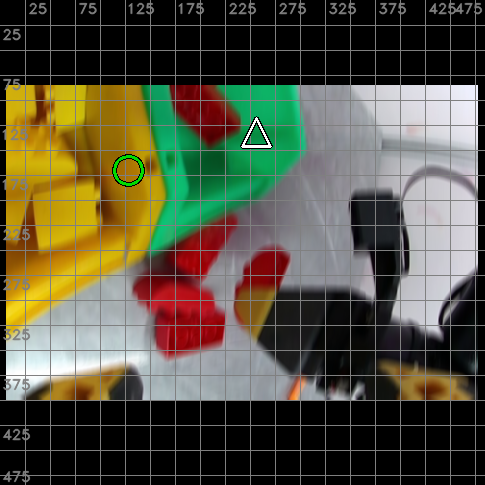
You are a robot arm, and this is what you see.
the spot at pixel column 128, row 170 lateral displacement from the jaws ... Left by 0.060 m.
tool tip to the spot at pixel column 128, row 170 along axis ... 0.058 m.
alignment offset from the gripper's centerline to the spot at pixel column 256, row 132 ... Left by 0.000 m, then up by 0.075 m.
